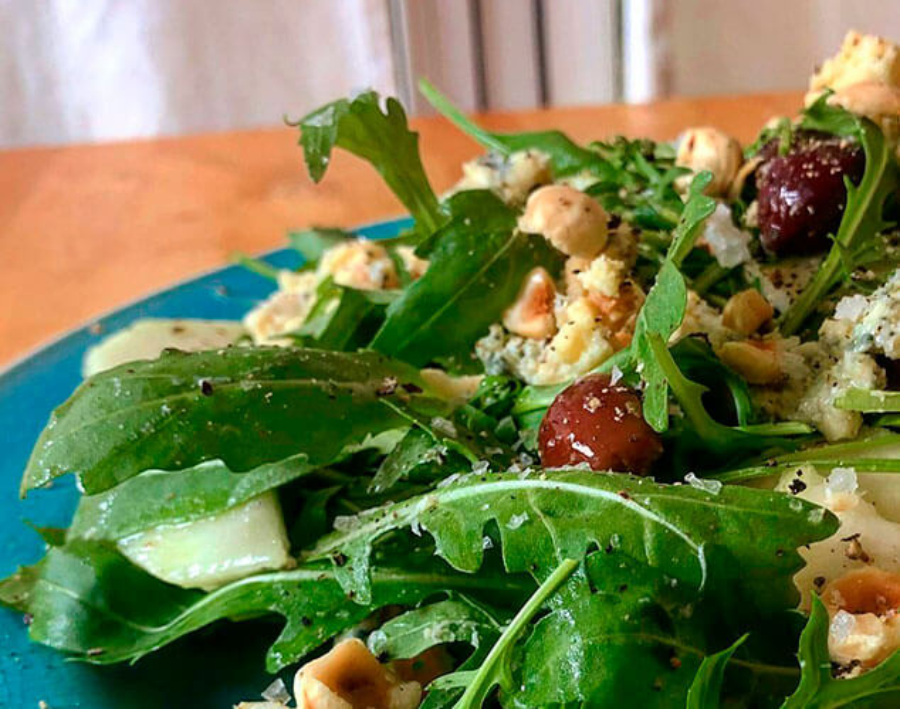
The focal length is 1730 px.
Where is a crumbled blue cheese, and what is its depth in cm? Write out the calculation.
Position in the image: (506, 175)
Endpoints: (453, 187), (550, 172)
Span in pixels = √((550 − 453)² + (187 − 172)²) = 98 px
Actual span ≈ 1.8 cm
Depth = focal length × actual span ÷ span in pixels = 1730 × 1.8 ÷ 98 = 31.8 cm
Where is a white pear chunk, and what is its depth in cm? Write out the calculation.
Position in the image: (215, 546)
Endpoints: (128, 559), (286, 533)
Span in pixels = √((286 − 128)² + (559 − 533)²) = 160 px
Actual span ≈ 2.7 cm
Depth = focal length × actual span ÷ span in pixels = 1730 × 2.7 ÷ 160 = 29.2 cm
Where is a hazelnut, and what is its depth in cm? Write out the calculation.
Position in the image: (567, 220)
Endpoints: (527, 202), (605, 240)
Span in pixels = √((605 − 527)² + (240 − 202)²) = 87 px
Actual span ≈ 1.5 cm
Depth = focal length × actual span ÷ span in pixels = 1730 × 1.5 ÷ 87 = 29.8 cm
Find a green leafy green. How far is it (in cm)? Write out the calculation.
Position in the image: (588, 522)
Endpoints: (324, 539), (831, 526)
Span in pixels = √((831 − 324)² + (539 − 526)²) = 507 px
Actual span ≈ 7.4 cm
Depth = focal length × actual span ÷ span in pixels = 1730 × 7.4 ÷ 507 = 25.3 cm
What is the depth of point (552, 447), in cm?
26.9
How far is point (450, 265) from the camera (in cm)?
30.7
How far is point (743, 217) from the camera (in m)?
0.320
